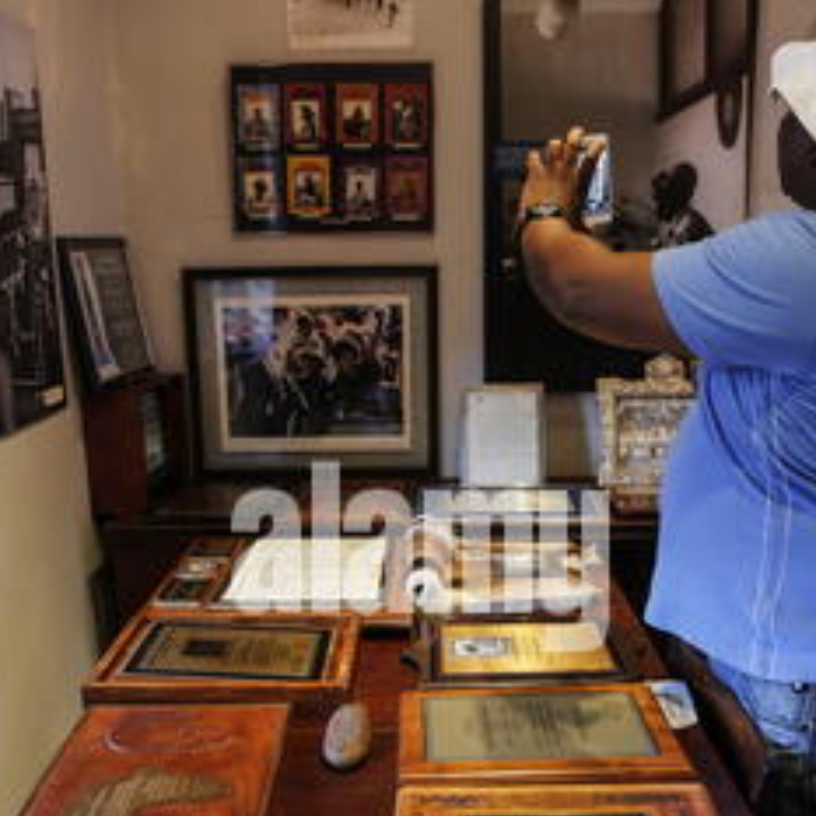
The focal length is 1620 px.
Q: How far away from the viewer does the framed award certificate at <537, 733> sit? Reply in plain English.
A: The framed award certificate at <537, 733> sits about 2.04 metres away.
Q: Compute the depth of the framed photo on wall at <313, 365> in camera coordinates. Reply in plain English.
A: It's 3.46 metres away.
Q: What's the depth of the surface at <464, 369> in this frame? Reply in plain English.
A: Around 3.48 metres.
Q: depth of the surface at <618, 103>
Reply in plain English.
A: 3.29 metres, roughly.
Q: What's the as-the-crow-flies distance from the framed award certificate at <537, 733> to the framed photo on wall at <313, 365>? Reply in plain English.
A: The distance is about 1.61 metres.
